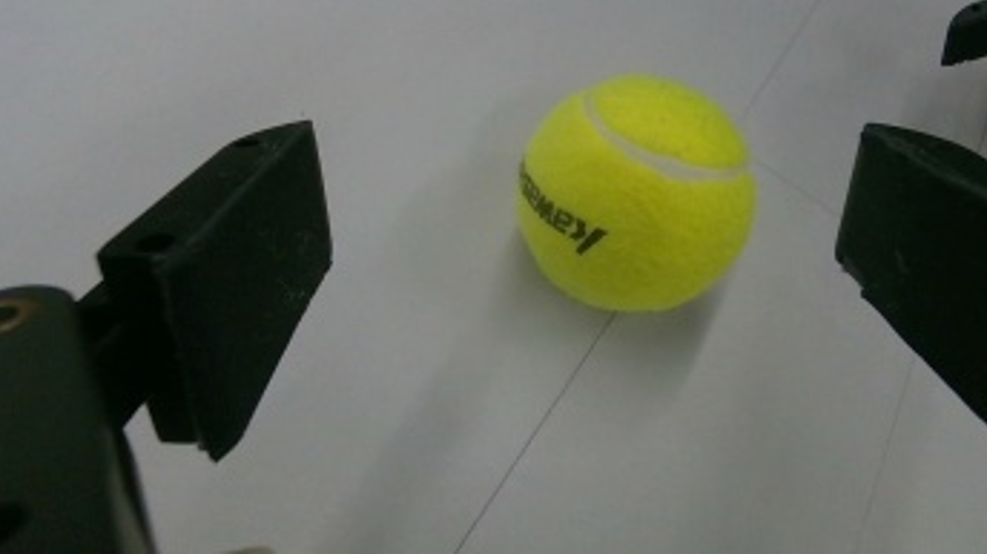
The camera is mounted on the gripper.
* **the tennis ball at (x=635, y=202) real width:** 6.0 cm
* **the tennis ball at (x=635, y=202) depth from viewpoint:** 14.7 cm
